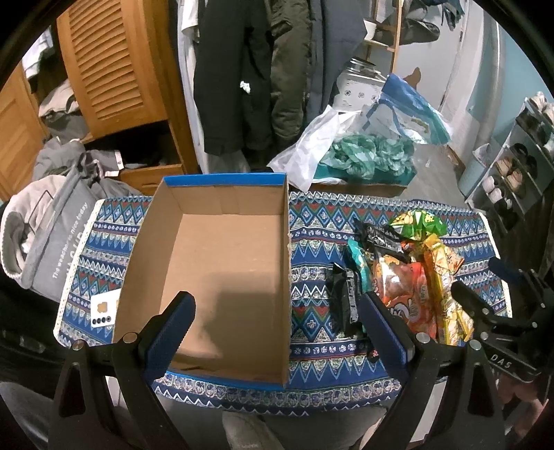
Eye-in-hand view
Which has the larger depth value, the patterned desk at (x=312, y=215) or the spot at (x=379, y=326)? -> The patterned desk at (x=312, y=215)
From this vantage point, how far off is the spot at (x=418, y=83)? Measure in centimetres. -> 105.7 centimetres
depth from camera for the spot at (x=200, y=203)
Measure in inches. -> 15.6 inches
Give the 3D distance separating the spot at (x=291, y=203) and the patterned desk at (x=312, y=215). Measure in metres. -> 0.052 metres
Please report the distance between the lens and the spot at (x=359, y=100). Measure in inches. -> 24.5 inches
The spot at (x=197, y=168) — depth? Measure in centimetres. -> 81.9 centimetres
